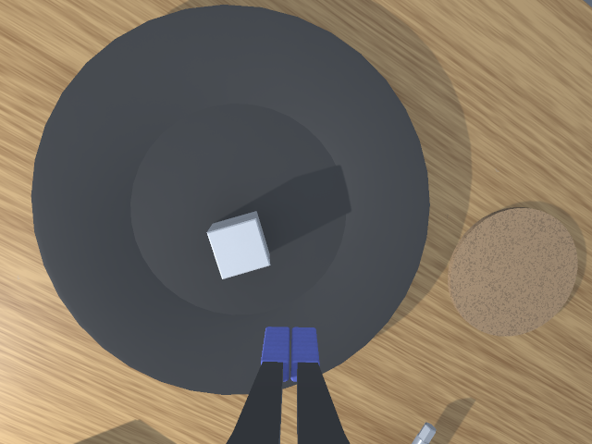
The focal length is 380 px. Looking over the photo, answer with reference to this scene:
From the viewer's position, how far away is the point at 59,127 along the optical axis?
0.656ft

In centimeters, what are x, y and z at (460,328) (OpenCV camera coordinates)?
(11.1, 7.3, 26.0)

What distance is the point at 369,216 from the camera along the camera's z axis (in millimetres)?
230

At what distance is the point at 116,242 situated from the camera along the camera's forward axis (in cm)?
22.1

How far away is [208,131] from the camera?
218 millimetres

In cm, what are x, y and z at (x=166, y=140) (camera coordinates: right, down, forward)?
(-7.3, -4.6, 21.6)

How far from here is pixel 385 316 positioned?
9.29 inches

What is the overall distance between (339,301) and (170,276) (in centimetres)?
10.4

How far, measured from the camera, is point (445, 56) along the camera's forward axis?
0.742 feet

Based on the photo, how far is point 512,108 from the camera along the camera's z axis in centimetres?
23.6

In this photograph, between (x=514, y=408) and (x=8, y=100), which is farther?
(x=514, y=408)

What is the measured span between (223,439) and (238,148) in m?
0.194

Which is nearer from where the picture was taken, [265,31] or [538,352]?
[265,31]

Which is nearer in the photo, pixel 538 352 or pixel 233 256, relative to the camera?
pixel 233 256

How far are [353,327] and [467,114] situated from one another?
0.148m

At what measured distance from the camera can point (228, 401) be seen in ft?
0.833

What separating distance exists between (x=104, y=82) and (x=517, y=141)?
0.243 meters

